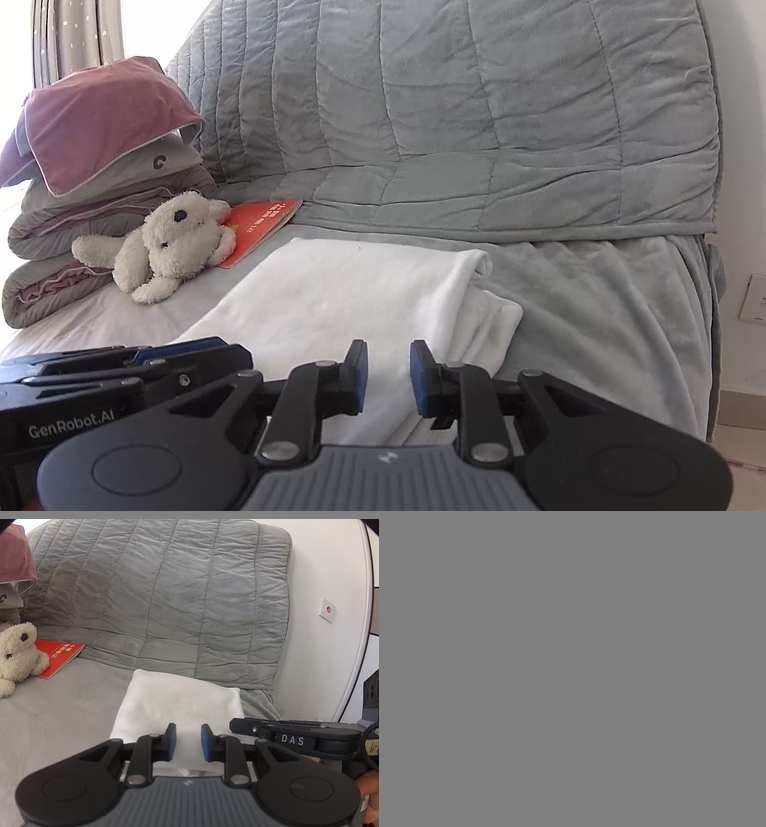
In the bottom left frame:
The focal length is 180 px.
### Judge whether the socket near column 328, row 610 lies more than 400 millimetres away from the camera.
Yes

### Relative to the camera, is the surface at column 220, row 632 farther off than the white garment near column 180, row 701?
Yes

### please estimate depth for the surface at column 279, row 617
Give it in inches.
Approx. 17.8 inches

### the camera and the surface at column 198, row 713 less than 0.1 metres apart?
No

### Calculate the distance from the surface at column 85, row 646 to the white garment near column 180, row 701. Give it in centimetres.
Approx. 37.4 centimetres

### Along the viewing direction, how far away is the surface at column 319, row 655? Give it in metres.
Approx. 0.661 metres

